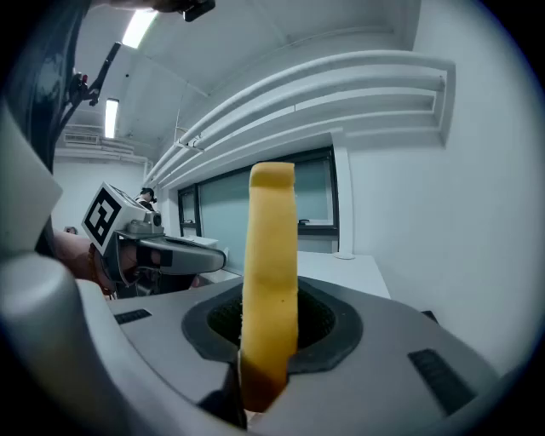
The range offset of the point at (300,183) beyond the bread at (271,281) is 4 feet.
Seen from the camera, the point at (206,214) lies at a depth of 8 feet.
Measured from the camera, the point at (214,106) is 5 feet away.
